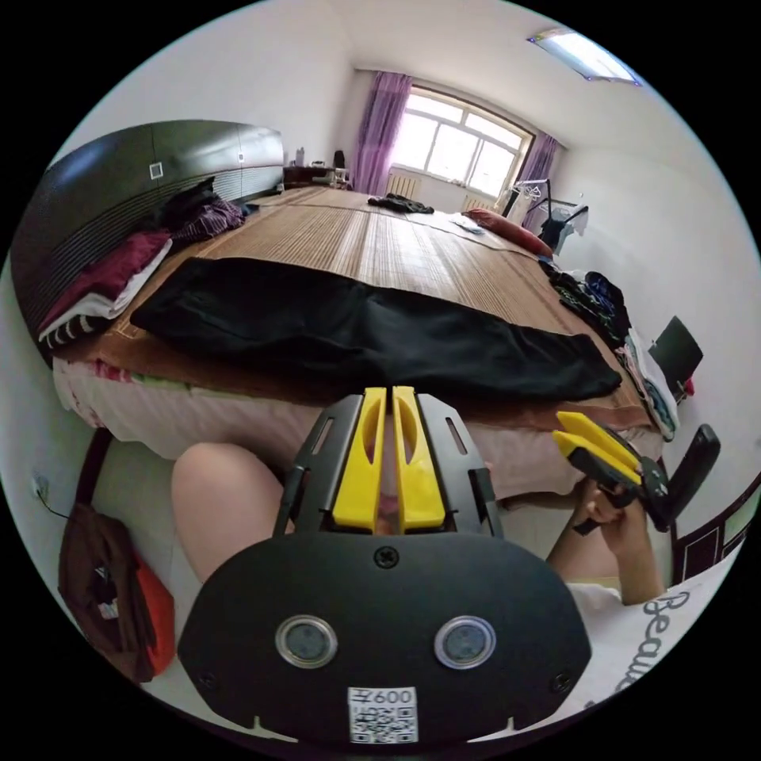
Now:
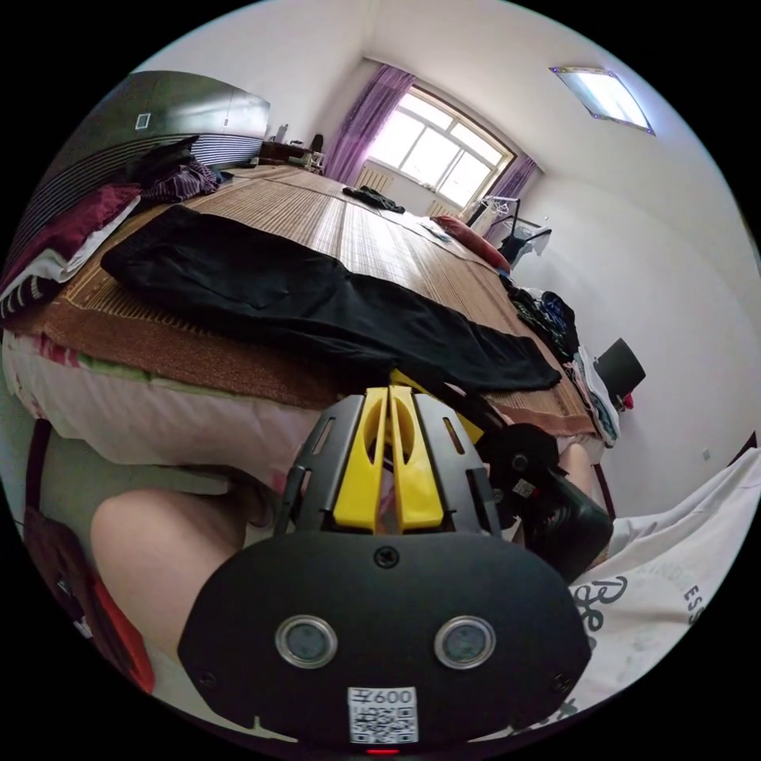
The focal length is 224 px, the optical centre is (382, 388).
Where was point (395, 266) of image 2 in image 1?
[419, 272]
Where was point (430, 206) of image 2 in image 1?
[463, 202]
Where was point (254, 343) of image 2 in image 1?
[273, 355]
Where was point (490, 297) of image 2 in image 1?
[531, 289]
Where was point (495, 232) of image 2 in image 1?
[533, 218]
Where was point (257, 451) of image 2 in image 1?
[277, 445]
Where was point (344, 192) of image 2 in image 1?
[369, 203]
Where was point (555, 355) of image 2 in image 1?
[608, 344]
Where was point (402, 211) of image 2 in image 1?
[431, 211]
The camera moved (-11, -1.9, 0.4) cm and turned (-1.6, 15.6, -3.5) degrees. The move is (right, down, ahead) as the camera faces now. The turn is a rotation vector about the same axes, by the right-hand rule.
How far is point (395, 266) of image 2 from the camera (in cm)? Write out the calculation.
In image 1: (419, 272)
Lens distortion: too large to triangulate
Depth by eye ≈ 90.5 cm
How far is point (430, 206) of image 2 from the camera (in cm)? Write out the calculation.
In image 1: (463, 202)
Lens distortion: too large to triangulate
Depth by eye ≈ 496.9 cm
